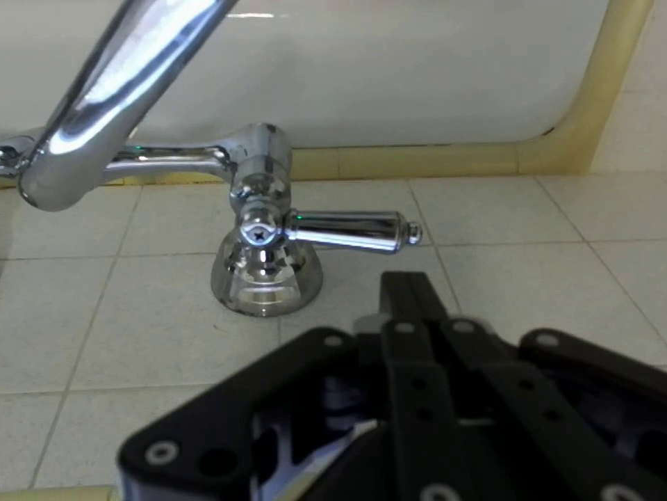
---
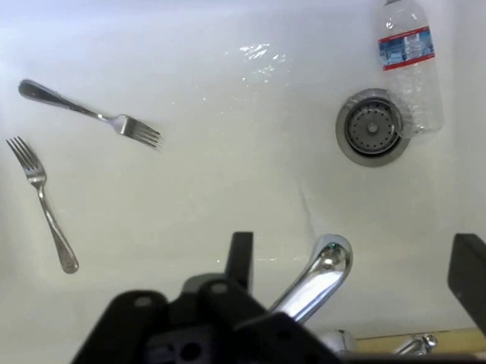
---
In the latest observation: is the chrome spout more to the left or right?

Right.

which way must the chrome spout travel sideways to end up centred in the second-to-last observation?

Right.

